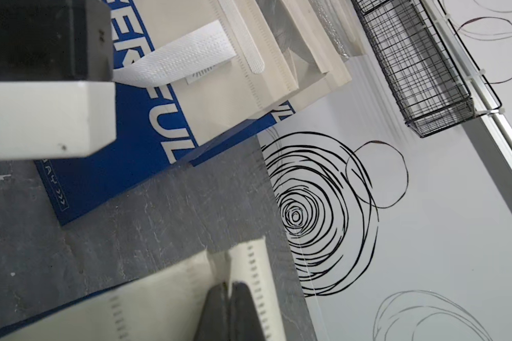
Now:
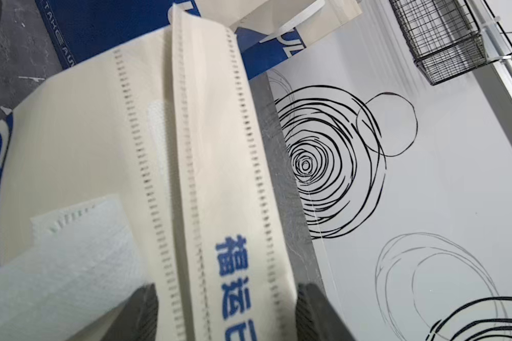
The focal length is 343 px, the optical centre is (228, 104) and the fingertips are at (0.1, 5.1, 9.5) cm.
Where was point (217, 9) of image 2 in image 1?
[205, 113]
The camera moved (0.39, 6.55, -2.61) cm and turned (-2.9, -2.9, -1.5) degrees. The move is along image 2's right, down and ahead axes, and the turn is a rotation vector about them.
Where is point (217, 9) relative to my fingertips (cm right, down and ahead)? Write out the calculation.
In image 1: (205, 113)
Lens distortion: small, but non-square pixels can throw off triangulation
Depth ≈ 27.6 cm
Right of the camera ≈ -0.8 cm
Down from the camera ≈ -7.2 cm
Offset = (right, down, depth) - fingertips = (-0.8, -7.2, 27.6) - (0.1, 5.1, 9.5) = (-0.9, -12.3, 18.1) cm
Between the fingers? no
